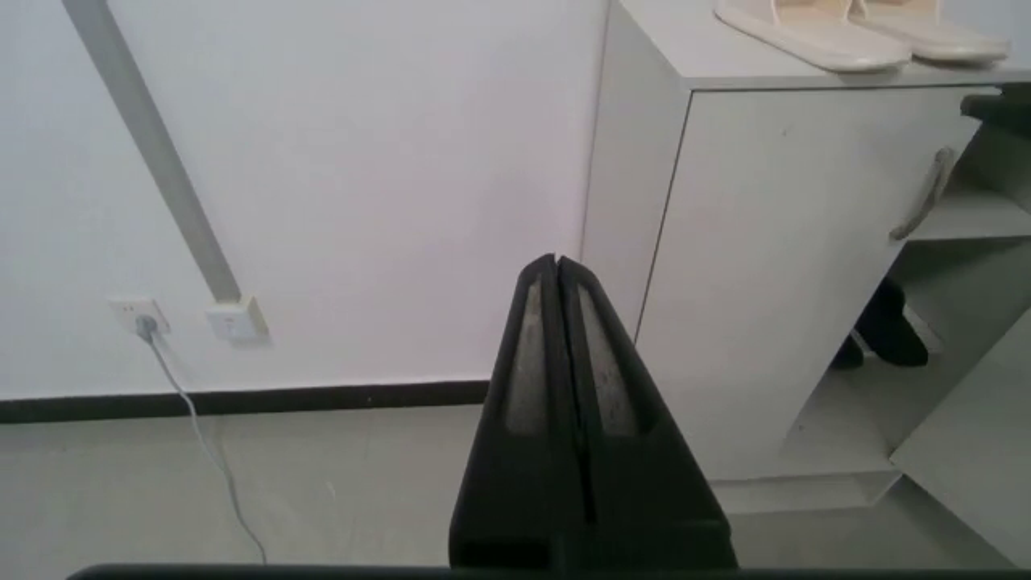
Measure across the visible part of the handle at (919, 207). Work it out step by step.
Real size ≈ 9.9 cm
Edges: (901, 240), (953, 150)
Apparent size = √((953 - 901)² + (240 - 150)²) = 104 px
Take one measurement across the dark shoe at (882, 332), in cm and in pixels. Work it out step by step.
Real size ≈ 7.0 cm
Edges: (864, 340), (907, 322)
Apparent size = √((907 - 864)² + (340 - 322)²) = 47 px
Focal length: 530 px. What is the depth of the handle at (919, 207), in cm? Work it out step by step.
Depth = focal length × real size / apparent size = 530 × 9.9 / 104 = 50.5 cm
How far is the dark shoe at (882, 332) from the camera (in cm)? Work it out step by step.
Depth = focal length × real size / apparent size = 530 × 7.0 / 47 = 78.9 cm
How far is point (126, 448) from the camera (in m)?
1.044
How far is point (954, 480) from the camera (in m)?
0.826
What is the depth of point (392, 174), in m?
0.795
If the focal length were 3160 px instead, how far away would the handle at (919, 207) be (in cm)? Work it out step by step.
Depth = focal length × real size / apparent size = 3160 × 9.9 / 104 = 300.8 cm
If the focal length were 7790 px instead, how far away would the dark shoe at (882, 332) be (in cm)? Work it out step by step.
Depth = focal length × real size / apparent size = 7790 × 7.0 / 47 = 1160.2 cm
